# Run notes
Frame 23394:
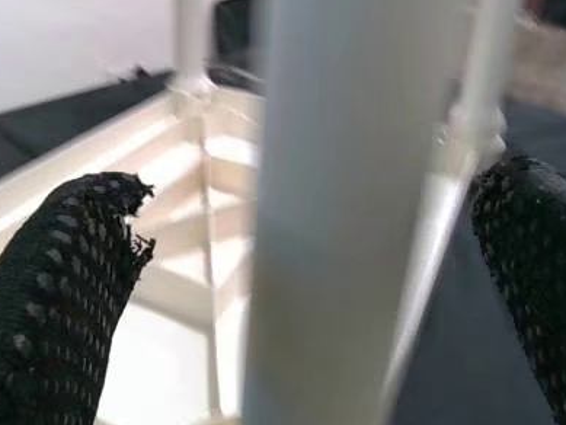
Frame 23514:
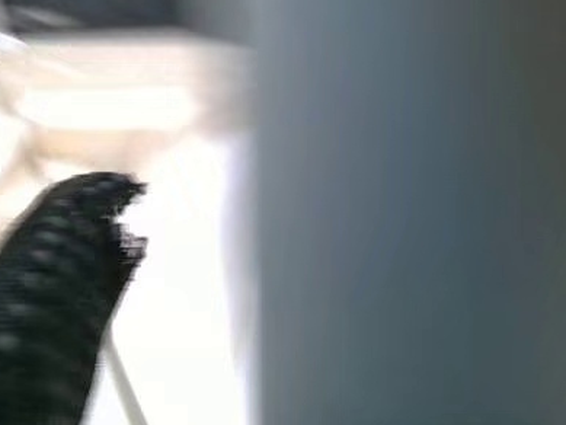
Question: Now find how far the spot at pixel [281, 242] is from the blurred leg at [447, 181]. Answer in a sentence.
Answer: I get 1.9 centimeters.

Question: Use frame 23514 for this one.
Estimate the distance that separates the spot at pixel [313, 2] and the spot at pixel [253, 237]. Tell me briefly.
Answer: Roughly 2.7 centimeters in a straight line.

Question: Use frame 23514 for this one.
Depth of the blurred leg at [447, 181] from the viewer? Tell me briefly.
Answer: Estimated at 5.8 centimeters.

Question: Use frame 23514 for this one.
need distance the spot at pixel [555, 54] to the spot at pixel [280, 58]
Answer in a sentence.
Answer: I'd say 2.4 centimeters.

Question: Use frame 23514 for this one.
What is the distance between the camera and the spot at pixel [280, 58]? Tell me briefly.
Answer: Approximately 5.5 centimeters.

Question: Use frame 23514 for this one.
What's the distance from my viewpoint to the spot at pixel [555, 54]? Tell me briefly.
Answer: About 5.0 centimeters from the camera.

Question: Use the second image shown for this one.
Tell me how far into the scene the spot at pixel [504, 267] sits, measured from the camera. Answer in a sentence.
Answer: Its depth is about 6.3 centimeters.

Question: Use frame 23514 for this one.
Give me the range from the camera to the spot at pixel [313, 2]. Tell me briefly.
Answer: Around 5.2 centimeters.

